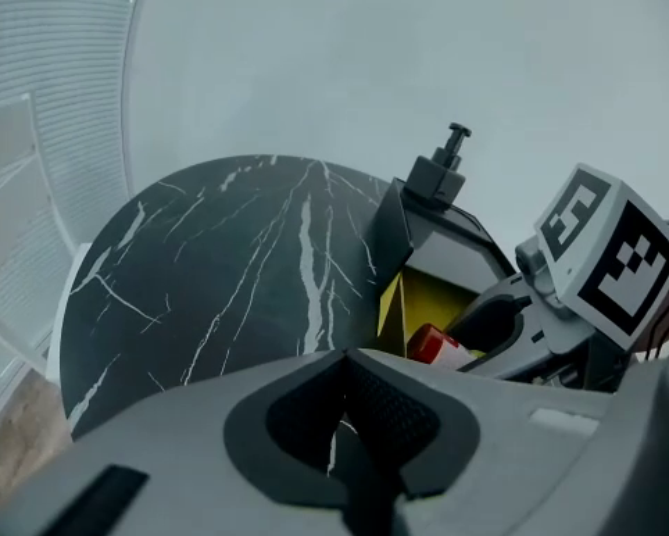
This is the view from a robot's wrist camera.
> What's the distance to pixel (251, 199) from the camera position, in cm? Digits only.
31.1
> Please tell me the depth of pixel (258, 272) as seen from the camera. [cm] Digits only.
21.7
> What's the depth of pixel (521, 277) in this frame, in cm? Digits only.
14.7
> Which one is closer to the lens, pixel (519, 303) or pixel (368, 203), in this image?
pixel (519, 303)
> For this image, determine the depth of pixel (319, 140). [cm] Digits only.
62.5
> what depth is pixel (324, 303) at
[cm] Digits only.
21.6
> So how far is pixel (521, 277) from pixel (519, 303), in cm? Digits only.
3.0
